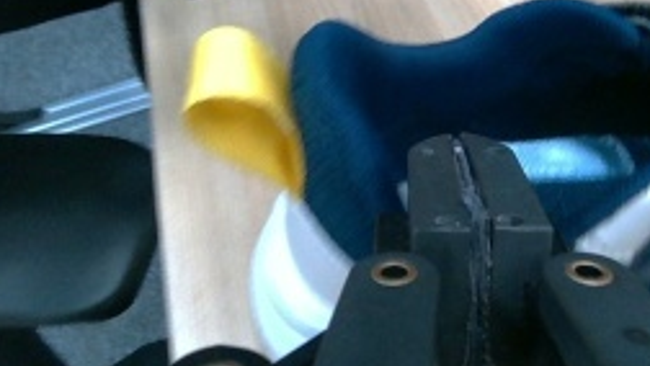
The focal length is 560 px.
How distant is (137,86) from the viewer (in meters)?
1.192

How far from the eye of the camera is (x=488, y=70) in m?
0.154

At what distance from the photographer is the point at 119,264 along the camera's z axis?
9.79 inches

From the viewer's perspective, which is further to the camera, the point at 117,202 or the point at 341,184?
the point at 117,202

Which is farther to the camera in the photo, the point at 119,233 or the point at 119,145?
the point at 119,145

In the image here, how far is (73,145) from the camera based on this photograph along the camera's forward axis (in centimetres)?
28.5

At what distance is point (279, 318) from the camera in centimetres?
17.8

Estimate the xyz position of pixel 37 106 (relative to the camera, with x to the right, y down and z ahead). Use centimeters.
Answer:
(-57.8, -15.8, 122.9)

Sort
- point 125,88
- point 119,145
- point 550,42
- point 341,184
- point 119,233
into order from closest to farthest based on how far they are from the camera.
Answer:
point 341,184
point 550,42
point 119,233
point 119,145
point 125,88

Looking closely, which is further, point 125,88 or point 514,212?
point 125,88

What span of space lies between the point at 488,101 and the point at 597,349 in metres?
0.112

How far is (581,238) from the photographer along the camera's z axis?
114 mm

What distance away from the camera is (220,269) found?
0.705 feet

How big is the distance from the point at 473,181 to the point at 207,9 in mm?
243

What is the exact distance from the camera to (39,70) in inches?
50.99

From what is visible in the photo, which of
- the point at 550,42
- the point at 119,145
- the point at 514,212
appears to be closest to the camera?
the point at 514,212

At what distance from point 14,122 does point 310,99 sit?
123.4 cm

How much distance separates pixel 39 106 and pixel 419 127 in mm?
1224

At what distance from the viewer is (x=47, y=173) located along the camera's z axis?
278 millimetres

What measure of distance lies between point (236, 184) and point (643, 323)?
0.190 m

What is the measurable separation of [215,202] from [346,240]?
0.118m

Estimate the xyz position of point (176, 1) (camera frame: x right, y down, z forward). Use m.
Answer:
(-0.078, -0.098, 0.309)

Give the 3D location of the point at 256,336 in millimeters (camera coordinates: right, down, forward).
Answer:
(-22, 51, 197)
